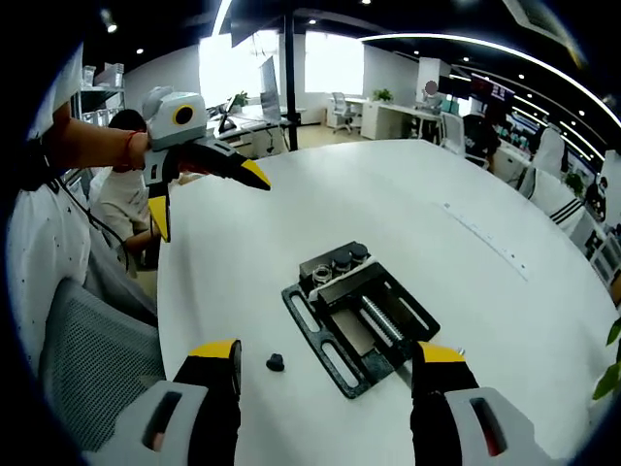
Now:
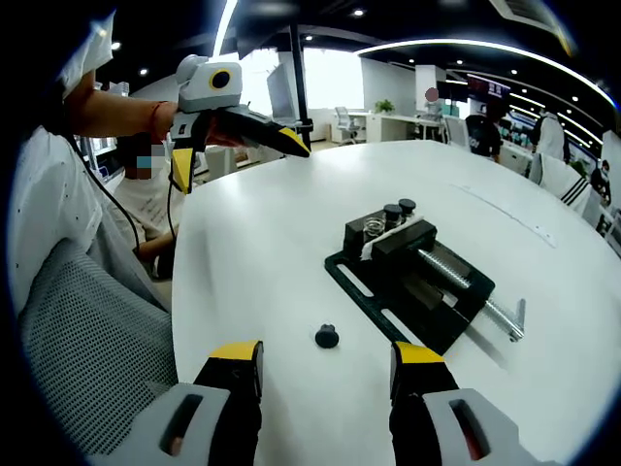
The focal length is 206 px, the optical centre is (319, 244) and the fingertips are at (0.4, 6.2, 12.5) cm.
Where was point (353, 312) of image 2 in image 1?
[300, 342]
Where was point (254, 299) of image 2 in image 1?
[223, 322]
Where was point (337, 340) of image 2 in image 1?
[282, 367]
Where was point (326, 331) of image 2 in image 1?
[274, 361]
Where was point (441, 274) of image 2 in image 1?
[377, 323]
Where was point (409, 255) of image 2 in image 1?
[352, 302]
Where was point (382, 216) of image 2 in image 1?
[331, 263]
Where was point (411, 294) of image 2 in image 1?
[347, 339]
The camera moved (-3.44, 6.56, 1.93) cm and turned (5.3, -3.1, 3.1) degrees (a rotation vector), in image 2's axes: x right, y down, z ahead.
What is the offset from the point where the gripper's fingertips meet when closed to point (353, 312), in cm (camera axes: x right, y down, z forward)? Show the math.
Same point in image 1: (300, 342)
Lens distortion: too large to triangulate
Depth by eye ≈ 17.2 cm
Right of the camera ≈ 3.0 cm
Down from the camera ≈ 5.9 cm
Offset = (right, down, depth) - fingertips = (3.0, 5.9, 17.2) - (0.4, 6.2, 12.5) = (2.6, -0.3, 4.7) cm
Is that point where the fingertips would close? no
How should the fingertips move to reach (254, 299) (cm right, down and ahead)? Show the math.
Same point in image 1: (223, 322)
Lens distortion: too large to triangulate
Depth by eye ≈ 19.1 cm
Right of the camera ≈ -6.4 cm
Down from the camera ≈ 5.4 cm
Offset = (right, down, depth) - fingertips = (-6.4, 5.4, 19.1) - (0.4, 6.2, 12.5) = (-6.8, -0.8, 6.6) cm
Is that point where the fingertips would close? no
